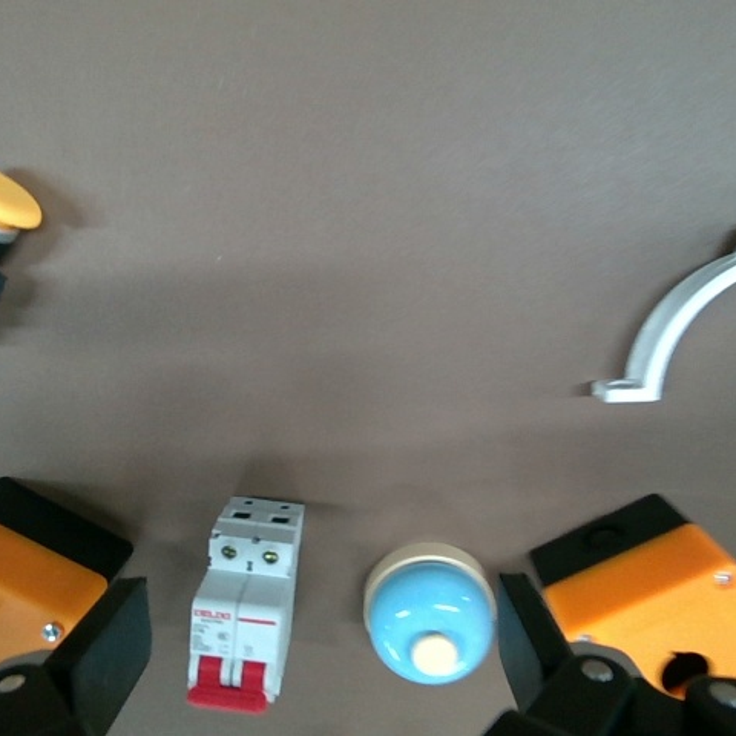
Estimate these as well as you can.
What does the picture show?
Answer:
A robot gripper with orange and black fingers is over a plain grey-brown surface with a white and red circuit breaker, a round blue object with a cream centre, a curved silver-white piece and part of a yellow object at the left edge.
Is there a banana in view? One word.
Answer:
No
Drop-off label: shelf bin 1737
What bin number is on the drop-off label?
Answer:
The drop-off label says bin 1737.
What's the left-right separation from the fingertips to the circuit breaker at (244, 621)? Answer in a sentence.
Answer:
Measured sideways from the fingers, the position of the circuit breaker at (244, 621) is 0.035 meters left.
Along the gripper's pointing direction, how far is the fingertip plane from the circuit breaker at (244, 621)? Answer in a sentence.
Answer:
The circuit breaker at (244, 621) lies ahead of the gripper tips, along the gripper axis, by 0.064 meters.
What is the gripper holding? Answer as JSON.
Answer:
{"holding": null}
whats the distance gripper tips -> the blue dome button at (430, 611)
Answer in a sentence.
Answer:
From the end effector fingertips to the blue dome button at (430, 611) it is 0.116 meters.
